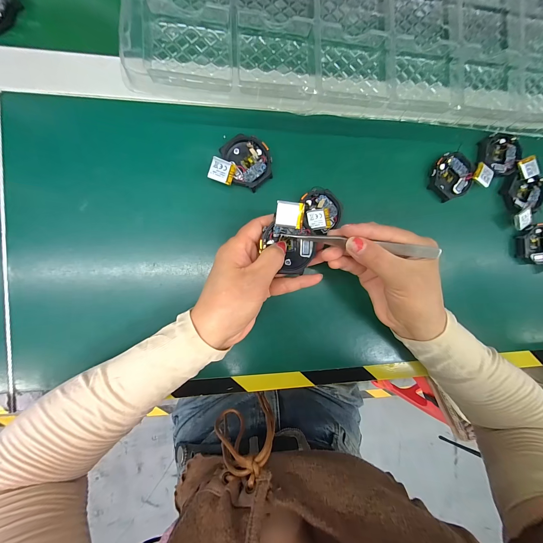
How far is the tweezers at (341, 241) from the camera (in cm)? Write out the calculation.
Opposite edges: (282, 237), (440, 253)
Actual size across the view: about 13.6 cm
Apparent size = sqrt((440 - 282)^2 + (253 - 237)^2) = 159 px
Focal length: about 240 px
Depth = focal length * actual size / apparent size = 240 * 13.6 / 159 = 20.5 cm
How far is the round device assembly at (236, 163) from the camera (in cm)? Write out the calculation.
Opposite edges: (212, 158), (272, 175)
Actual size across the view: about 6.4 cm
Apparent size = sqrt((272 - 212)^2 + (175 - 158)^2) = 62 px
Depth = focal length * actual size / apparent size = 240 * 6.4 / 62 = 24.8 cm
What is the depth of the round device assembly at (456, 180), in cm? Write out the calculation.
Opposite edges: (429, 177), (493, 177)
Actual size across the view: about 7.5 cm
Apparent size = 493 - 429 = 64 px
Depth = focal length * actual size / apparent size = 240 * 7.5 / 64 = 28.1 cm
